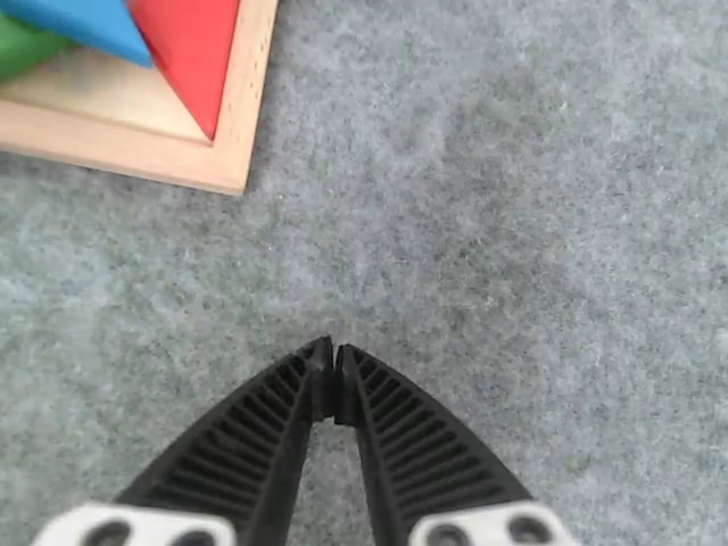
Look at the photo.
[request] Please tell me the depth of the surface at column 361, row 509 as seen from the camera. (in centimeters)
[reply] The camera is 13.7 centimeters from the surface at column 361, row 509.
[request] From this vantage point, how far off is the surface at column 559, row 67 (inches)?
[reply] 6.6 inches, roughly.
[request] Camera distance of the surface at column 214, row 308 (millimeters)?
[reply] Its depth is about 132 millimeters.
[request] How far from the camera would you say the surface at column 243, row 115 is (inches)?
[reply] I'd estimate 5.1 inches.
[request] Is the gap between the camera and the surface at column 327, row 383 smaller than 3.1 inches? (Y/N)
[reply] N
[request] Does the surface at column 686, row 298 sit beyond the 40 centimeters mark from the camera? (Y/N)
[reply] N
